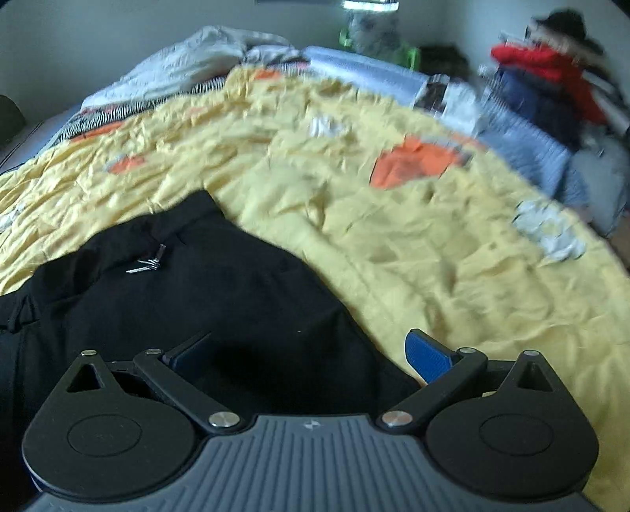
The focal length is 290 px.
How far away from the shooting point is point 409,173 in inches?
12.02

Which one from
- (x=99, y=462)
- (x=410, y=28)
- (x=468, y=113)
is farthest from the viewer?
(x=410, y=28)

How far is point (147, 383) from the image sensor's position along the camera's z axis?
73mm

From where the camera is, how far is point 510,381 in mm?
63

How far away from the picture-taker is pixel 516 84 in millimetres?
983

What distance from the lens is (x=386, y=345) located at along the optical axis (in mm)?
166

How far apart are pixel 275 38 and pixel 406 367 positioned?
1.34 metres

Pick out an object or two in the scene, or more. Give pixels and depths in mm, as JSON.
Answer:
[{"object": "clip", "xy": [147, 264], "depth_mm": 204}, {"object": "pants", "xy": [189, 283], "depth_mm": 189}]

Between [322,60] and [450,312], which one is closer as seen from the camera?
[450,312]

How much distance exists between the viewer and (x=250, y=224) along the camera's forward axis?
0.24 metres

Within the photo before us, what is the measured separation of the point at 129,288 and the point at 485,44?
9.046 ft

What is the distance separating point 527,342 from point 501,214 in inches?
6.22

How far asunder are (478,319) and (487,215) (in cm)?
13.7

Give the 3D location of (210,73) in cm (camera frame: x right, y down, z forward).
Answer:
(-33.3, -62.7, 77.9)

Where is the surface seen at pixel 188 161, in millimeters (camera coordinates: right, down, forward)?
(-149, -124, 319)

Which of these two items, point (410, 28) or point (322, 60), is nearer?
point (322, 60)

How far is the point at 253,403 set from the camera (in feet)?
0.45

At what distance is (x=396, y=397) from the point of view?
0.14 m
